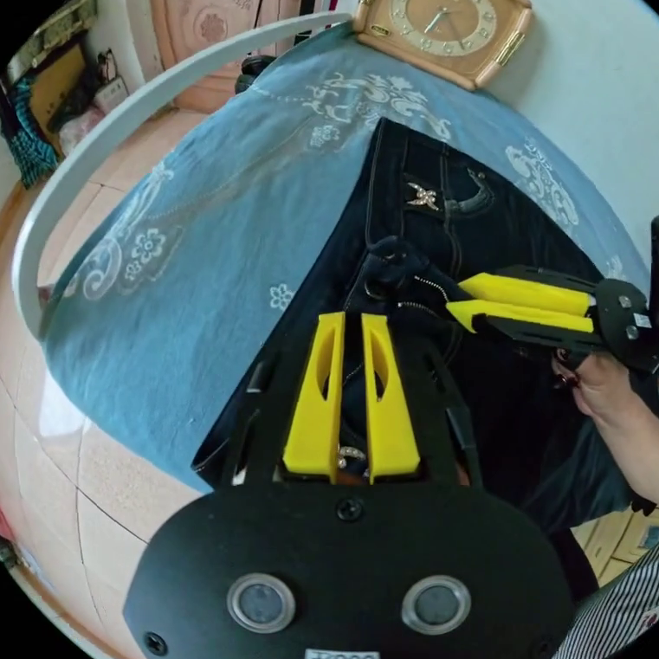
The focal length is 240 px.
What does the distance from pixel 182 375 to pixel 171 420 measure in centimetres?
5.3

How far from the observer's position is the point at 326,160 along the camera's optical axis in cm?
33.3

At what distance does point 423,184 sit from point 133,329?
18.86 inches

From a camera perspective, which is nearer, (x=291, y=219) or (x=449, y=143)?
(x=291, y=219)

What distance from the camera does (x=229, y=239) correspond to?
283 mm

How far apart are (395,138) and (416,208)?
17.0 cm

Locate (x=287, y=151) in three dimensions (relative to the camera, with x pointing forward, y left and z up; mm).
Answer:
(325, 74, 282)

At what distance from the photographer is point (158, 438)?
226 mm

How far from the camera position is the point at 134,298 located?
0.818 ft

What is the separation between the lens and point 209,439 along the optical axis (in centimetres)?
23.0

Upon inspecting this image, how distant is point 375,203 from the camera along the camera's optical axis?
1.050ft

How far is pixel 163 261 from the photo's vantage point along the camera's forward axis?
26.3 centimetres

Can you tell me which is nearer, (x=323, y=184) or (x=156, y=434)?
(x=156, y=434)

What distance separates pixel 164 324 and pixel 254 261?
13.1 centimetres

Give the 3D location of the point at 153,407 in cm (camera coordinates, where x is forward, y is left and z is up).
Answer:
(23.1, 20.3, -8.9)

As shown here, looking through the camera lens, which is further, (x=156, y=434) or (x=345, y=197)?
(x=345, y=197)

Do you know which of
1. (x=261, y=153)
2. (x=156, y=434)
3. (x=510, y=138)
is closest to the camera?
(x=156, y=434)

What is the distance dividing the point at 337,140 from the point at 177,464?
533 mm

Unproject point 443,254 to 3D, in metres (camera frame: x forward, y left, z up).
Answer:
(0.324, -0.168, 0.112)

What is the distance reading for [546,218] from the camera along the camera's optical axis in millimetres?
418

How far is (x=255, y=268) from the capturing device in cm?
28.1

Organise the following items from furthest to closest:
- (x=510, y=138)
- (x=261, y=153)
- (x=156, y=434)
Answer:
(x=510, y=138) > (x=261, y=153) > (x=156, y=434)

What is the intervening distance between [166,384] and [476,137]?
0.831 metres
